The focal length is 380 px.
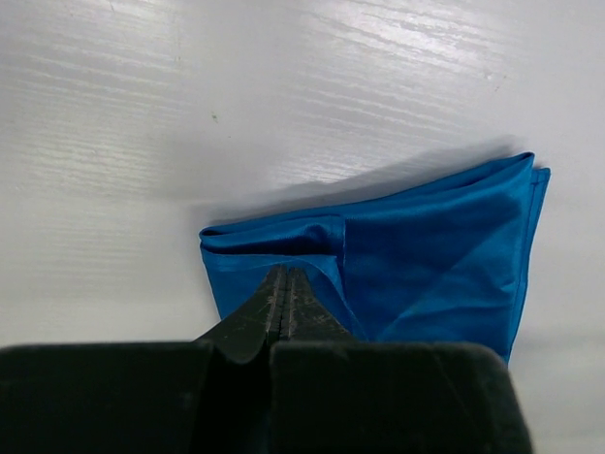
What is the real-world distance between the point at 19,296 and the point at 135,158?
0.093m

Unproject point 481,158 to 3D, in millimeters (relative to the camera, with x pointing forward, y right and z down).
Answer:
(189, 89, -34)

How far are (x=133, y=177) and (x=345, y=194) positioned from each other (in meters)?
0.096

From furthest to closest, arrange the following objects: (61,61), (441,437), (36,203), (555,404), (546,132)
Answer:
(555,404)
(546,132)
(36,203)
(61,61)
(441,437)

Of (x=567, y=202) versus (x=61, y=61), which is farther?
(x=567, y=202)

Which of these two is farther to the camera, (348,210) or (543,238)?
(543,238)

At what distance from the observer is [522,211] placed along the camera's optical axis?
196mm

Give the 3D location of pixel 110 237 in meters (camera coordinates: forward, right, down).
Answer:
(0.174, -0.089, 0.005)

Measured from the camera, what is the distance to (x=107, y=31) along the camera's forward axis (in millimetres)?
134

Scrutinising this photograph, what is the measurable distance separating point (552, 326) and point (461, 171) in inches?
6.49

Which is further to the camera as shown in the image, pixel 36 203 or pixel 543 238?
pixel 543 238

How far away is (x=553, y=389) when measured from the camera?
318 millimetres

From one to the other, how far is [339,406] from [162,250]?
16.7cm

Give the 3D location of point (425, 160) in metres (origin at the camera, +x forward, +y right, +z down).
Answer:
(0.184, 0.059, -0.032)

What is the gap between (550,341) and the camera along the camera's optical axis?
28.1 centimetres

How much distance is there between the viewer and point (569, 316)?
0.886 ft

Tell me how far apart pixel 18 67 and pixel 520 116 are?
0.692ft

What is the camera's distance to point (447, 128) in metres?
0.177

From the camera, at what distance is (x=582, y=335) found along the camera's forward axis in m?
0.284

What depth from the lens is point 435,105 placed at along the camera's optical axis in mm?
171

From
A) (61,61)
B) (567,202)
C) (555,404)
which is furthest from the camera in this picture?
(555,404)

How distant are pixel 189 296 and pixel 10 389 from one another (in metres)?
0.172

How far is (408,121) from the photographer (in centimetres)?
17.2
